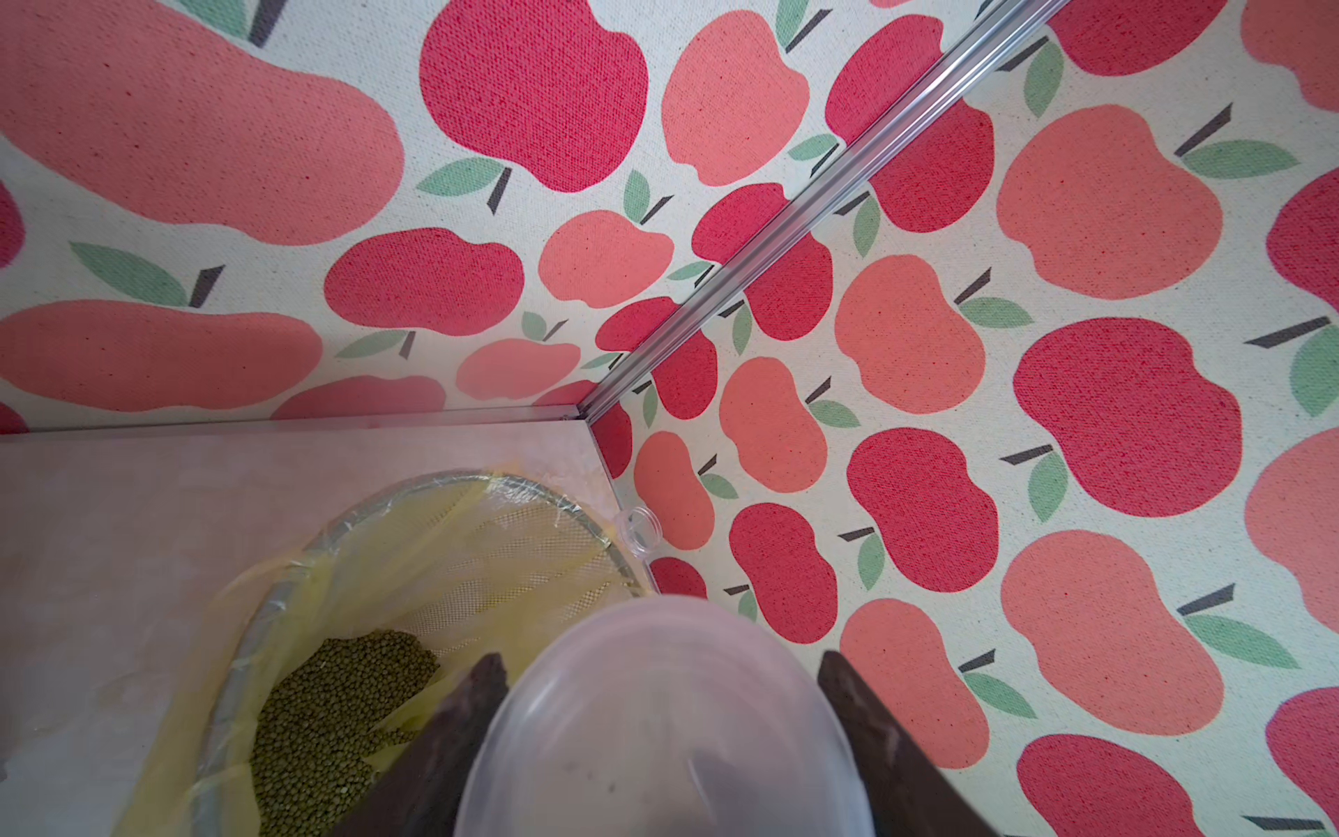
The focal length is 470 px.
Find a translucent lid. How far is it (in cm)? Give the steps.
Location: (685, 748)
Opposite edges: (497, 716), (834, 716)
Apparent span = 834 - 497 = 337 px
True span ~ 5.8 cm
Distance = focal length * true span / apparent span = 470 * 5.8 / 337 = 8.1 cm
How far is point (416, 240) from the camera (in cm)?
40.5
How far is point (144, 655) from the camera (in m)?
0.34
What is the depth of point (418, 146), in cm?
34.2
